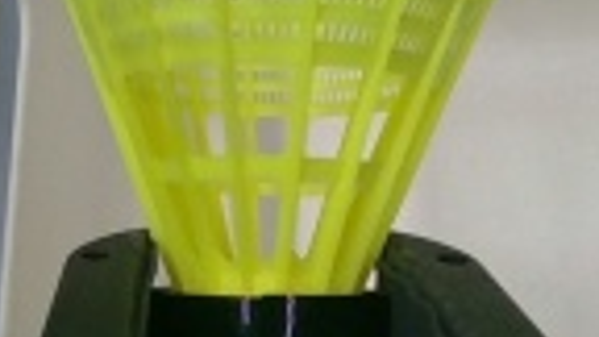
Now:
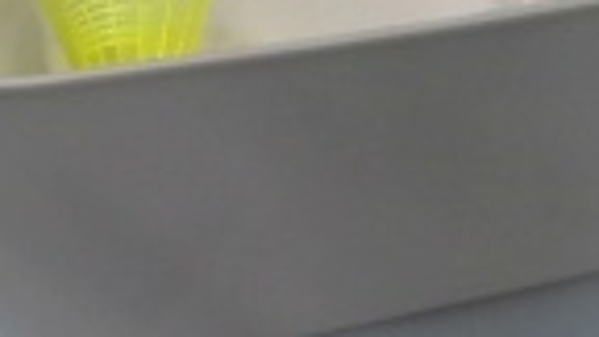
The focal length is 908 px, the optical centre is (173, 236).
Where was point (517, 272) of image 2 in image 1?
out of view
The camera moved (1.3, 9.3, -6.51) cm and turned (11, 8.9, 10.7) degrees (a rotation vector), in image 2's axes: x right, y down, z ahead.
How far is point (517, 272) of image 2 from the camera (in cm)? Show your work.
Same point in image 1: out of view, so can't triangulate
Depth ≈ 26.8 cm
